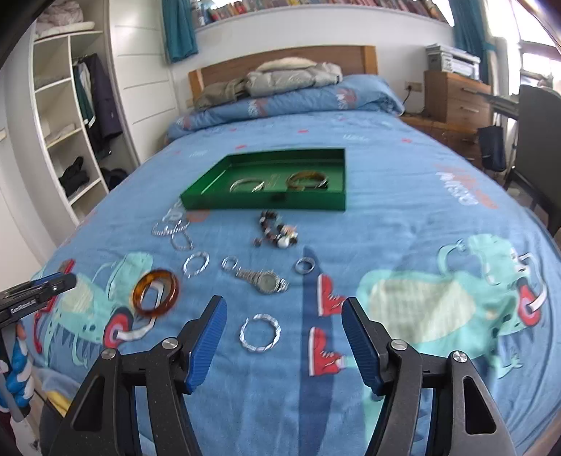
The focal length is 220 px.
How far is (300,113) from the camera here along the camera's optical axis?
3.966ft

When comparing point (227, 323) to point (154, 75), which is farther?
point (154, 75)

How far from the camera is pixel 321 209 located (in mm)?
333

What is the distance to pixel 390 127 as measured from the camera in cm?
81.1

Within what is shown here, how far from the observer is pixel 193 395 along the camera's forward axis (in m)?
0.15

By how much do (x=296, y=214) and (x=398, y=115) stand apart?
1.32 meters

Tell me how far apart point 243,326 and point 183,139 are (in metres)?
1.31

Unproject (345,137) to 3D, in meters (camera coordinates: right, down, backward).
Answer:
(0.216, -0.309, -0.688)

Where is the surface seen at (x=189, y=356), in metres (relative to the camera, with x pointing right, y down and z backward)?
(-0.033, 0.045, -0.065)

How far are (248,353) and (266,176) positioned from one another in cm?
36.4

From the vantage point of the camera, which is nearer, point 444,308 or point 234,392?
point 234,392

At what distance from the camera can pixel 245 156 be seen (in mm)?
540

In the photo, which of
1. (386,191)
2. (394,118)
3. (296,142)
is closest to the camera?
(386,191)

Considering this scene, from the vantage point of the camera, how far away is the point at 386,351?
0.07 metres

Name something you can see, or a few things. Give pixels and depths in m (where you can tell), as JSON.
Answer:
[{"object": "amber bangle", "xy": [306, 180]}, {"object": "bead bracelet", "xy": [279, 235]}, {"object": "silver bangle", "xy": [246, 185]}, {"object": "silver watch", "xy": [263, 280], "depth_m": 0.236}, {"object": "green tray", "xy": [265, 202], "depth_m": 0.350}]

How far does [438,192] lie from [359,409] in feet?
1.23

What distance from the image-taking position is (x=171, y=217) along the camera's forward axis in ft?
1.29

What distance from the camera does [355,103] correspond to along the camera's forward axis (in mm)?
1148
